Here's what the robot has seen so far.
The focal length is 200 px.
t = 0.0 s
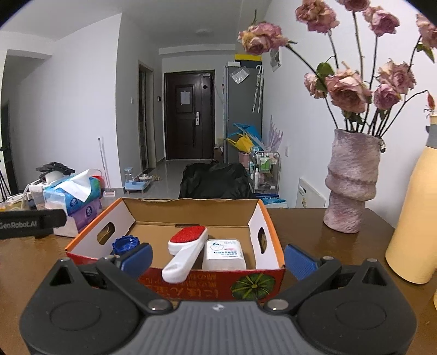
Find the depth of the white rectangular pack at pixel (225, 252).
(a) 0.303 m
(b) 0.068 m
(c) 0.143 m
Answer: (a) 0.303 m
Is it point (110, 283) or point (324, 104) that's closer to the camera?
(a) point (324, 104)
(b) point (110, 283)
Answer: (b) point (110, 283)
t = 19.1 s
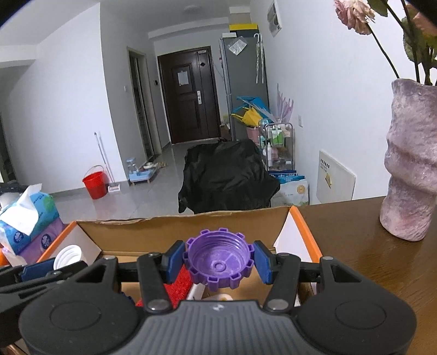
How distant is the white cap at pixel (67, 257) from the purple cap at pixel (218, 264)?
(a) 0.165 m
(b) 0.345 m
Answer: (a) 0.165 m
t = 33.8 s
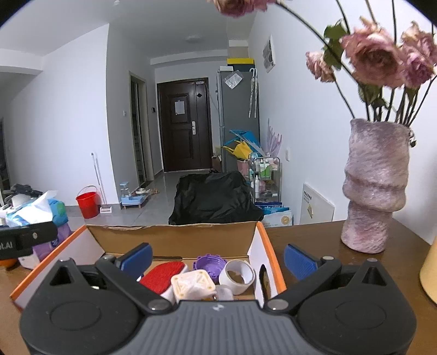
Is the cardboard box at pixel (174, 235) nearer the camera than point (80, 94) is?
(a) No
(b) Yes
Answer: (b) Yes
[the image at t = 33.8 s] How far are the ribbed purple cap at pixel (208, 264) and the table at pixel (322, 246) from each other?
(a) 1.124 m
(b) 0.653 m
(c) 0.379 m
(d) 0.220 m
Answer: (d) 0.220 m
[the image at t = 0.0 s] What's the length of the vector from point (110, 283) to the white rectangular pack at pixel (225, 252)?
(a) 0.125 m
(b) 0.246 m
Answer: (b) 0.246 m
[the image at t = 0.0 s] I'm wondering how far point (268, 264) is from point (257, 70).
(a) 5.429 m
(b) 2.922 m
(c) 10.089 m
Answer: (b) 2.922 m
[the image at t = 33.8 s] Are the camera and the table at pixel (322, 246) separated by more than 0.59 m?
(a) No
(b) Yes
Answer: (a) No
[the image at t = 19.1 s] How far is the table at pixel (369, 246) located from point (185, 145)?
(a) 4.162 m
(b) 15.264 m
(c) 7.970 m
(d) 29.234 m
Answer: (a) 4.162 m
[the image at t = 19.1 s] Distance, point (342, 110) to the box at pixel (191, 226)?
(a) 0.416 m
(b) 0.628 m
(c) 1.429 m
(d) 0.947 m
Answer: (d) 0.947 m
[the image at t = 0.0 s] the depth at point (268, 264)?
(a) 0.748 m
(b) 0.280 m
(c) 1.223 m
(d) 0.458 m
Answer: (b) 0.280 m
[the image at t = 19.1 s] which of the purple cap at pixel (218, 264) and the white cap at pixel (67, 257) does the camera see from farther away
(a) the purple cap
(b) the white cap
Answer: (b) the white cap
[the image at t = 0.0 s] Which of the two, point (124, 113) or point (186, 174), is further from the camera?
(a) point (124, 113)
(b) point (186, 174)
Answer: (a) point (124, 113)
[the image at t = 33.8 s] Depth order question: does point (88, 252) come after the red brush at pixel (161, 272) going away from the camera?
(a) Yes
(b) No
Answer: (a) Yes
